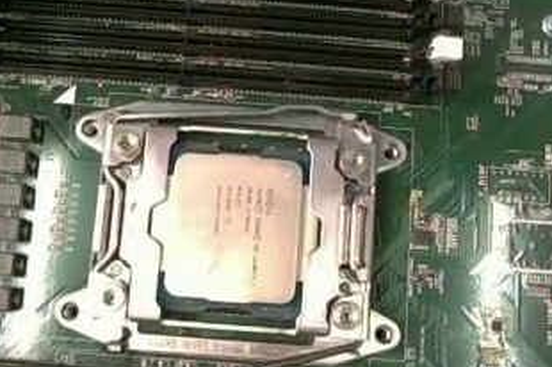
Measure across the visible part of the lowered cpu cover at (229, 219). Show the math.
Real span ≈ 7.5 cm
Edges: (223, 357), (235, 108)
Span in pixels = √((235 - 223)² + (357 - 108)²) = 249 px
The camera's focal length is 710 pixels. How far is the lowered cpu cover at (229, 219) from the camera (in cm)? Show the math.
Depth = focal length × real span / span in pixels = 710 × 7.5 / 249 = 21.4 cm
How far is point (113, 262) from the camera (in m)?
0.211
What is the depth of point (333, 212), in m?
0.211
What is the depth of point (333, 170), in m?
0.213
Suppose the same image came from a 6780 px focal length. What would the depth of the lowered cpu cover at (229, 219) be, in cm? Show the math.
Depth = focal length × real span / span in pixels = 6780 × 7.5 / 249 = 204.2 cm
